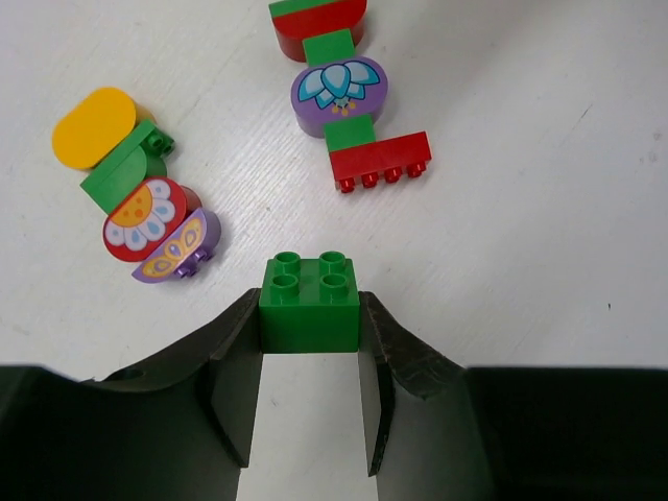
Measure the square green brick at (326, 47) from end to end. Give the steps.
Actual size: about 3.2 cm
Endpoints: (305, 53), (352, 42)
Apparent size = sqrt((352 - 305)^2 + (53 - 42)^2) = 48 px
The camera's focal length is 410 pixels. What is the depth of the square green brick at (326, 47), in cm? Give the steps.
Depth = focal length * actual size / apparent size = 410 * 3.2 / 48 = 27.3 cm
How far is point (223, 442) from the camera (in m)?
0.088
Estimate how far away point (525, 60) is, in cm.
29.2
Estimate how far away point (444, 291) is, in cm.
29.0
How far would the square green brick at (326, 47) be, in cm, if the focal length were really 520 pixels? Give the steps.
Depth = focal length * actual size / apparent size = 520 * 3.2 / 48 = 34.7 cm
